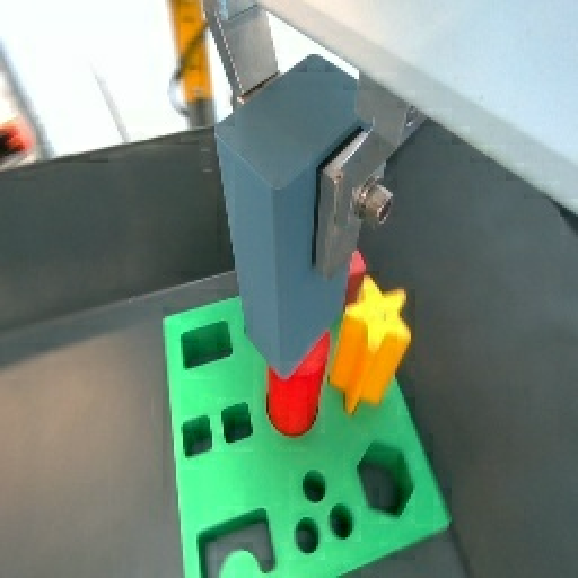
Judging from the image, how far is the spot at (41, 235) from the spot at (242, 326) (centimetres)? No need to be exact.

24

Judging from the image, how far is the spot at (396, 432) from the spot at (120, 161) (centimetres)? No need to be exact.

36

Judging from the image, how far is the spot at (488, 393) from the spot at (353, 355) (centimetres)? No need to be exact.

15

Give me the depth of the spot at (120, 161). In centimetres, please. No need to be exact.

38

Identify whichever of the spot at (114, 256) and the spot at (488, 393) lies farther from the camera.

spot at (114, 256)

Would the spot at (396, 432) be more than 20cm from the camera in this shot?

yep

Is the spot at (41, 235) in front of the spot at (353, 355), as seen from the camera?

nope

